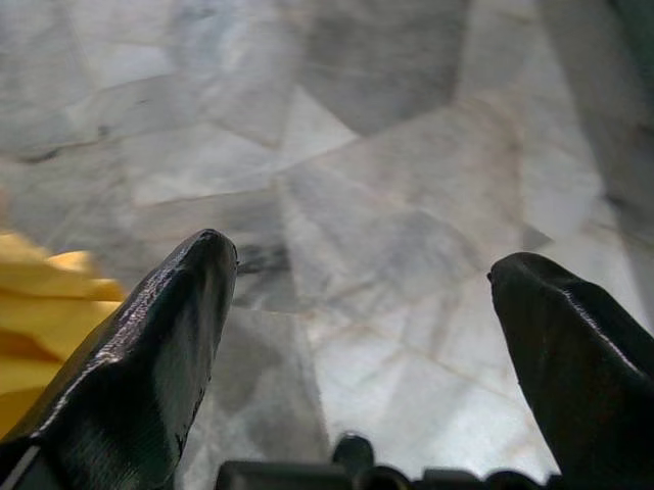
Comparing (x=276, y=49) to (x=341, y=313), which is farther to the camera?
(x=276, y=49)

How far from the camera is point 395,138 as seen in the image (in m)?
0.81

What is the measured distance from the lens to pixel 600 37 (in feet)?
2.71

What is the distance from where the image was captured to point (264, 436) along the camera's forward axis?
66.2cm

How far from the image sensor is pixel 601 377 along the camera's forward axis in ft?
0.21

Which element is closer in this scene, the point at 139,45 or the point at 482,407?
the point at 482,407

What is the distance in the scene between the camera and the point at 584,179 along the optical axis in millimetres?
791

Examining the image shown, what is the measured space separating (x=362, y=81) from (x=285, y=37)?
0.612 feet

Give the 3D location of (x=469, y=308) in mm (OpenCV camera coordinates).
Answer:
(240, 116, 697)

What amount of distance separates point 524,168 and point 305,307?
19.36 inches

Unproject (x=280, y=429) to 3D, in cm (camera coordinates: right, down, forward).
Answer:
(-7.5, 30.5, 66.7)

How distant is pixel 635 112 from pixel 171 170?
3.003 ft

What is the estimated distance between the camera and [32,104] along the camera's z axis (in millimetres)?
861

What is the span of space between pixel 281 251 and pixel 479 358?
0.38 m

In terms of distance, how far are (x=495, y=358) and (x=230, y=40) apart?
794 mm

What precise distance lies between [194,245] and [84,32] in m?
1.04

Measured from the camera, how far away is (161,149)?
2.704 feet

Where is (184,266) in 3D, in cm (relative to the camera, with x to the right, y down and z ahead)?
(-2.7, 0.5, 7.8)

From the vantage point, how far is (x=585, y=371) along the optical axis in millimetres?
68

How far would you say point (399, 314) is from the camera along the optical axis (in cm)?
70.1
